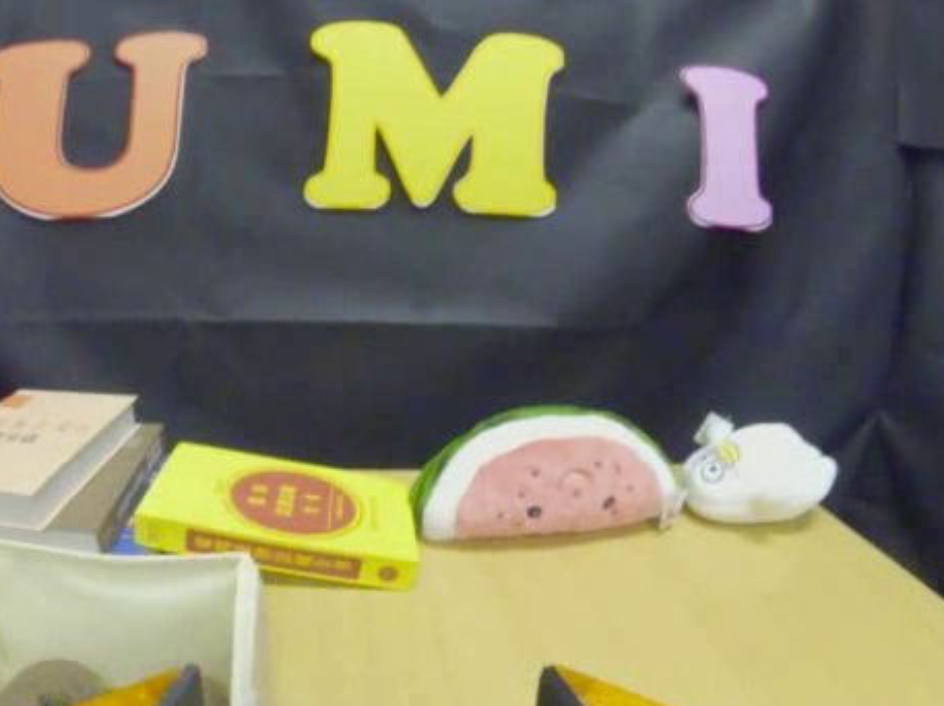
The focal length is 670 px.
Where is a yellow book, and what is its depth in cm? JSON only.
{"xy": [306, 517], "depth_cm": 63.6}
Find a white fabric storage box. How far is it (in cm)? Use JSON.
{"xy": [133, 614], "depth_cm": 35.9}
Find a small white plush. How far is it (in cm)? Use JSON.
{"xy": [757, 469], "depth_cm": 70.2}
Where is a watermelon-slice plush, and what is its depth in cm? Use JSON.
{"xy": [554, 469], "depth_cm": 68.1}
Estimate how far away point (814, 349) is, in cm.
103.1
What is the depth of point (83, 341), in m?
0.91
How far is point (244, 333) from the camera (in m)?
0.94
